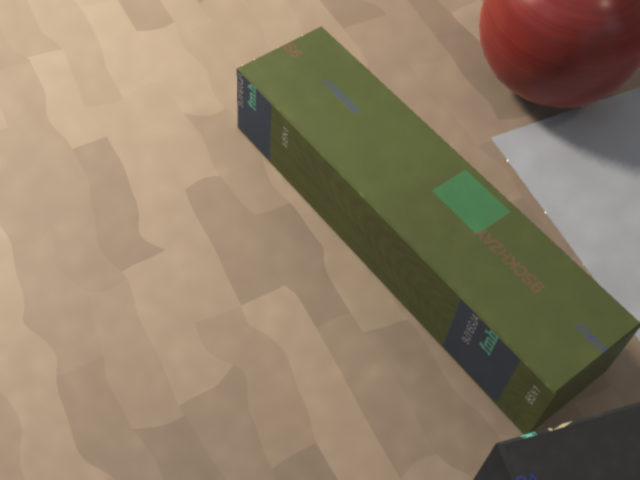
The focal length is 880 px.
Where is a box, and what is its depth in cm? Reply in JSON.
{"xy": [432, 229], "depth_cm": 31.9}
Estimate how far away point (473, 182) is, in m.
0.332
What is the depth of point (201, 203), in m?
0.365
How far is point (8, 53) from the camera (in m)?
0.405
